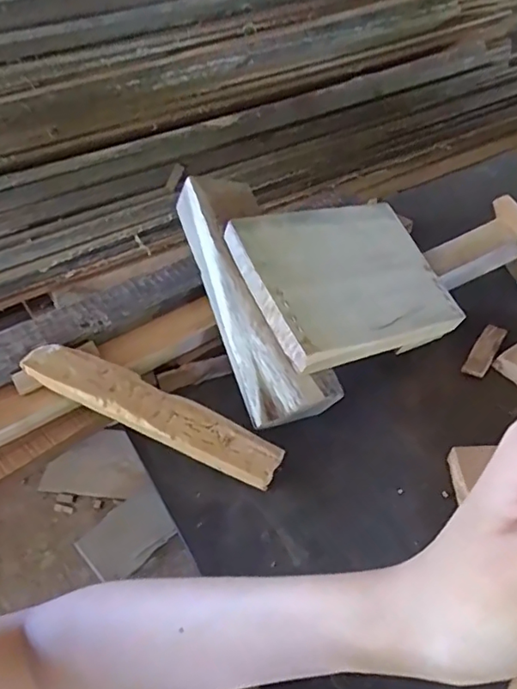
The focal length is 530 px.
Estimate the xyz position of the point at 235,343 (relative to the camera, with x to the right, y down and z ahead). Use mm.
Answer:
(-18, -1, 432)

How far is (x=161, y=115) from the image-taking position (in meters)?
1.40

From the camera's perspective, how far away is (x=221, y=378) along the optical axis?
1.556 ft

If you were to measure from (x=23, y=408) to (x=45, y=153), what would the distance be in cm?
112.9

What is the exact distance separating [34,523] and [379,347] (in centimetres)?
104.2

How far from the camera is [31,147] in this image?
134.7 centimetres

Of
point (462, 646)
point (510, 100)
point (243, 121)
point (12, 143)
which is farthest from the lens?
point (510, 100)

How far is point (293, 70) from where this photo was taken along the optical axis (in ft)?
4.69

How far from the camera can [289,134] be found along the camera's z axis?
59.38 inches

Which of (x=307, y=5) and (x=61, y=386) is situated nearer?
(x=61, y=386)

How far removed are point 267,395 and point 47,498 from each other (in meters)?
0.99

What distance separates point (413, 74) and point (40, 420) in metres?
1.48

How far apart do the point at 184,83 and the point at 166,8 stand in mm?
190

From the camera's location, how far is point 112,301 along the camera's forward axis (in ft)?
1.57

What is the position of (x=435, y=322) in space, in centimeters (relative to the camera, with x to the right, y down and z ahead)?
(15.0, -1.8, 45.1)

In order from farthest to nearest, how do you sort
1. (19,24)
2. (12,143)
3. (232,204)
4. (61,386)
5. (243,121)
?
1. (243,121)
2. (12,143)
3. (19,24)
4. (232,204)
5. (61,386)

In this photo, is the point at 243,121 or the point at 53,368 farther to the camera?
the point at 243,121

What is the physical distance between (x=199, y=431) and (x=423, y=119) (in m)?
1.50

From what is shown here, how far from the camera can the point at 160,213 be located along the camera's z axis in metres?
1.36

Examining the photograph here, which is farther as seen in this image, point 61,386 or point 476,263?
point 476,263

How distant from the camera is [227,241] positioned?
45.3 centimetres

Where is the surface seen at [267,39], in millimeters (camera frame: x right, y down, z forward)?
(24, -800, 1399)

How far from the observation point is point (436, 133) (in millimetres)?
1644
